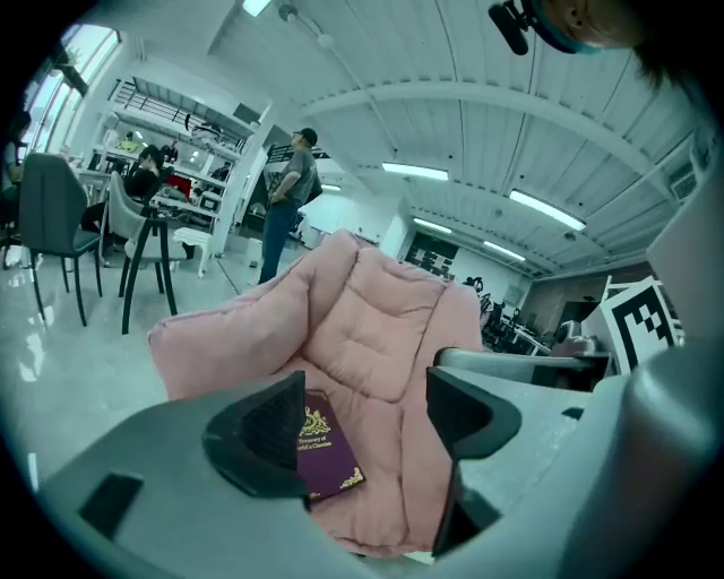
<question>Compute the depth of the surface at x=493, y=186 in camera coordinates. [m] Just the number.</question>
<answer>2.2</answer>
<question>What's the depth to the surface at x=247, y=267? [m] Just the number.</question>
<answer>2.2</answer>
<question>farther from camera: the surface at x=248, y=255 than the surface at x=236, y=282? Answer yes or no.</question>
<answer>Yes.</answer>
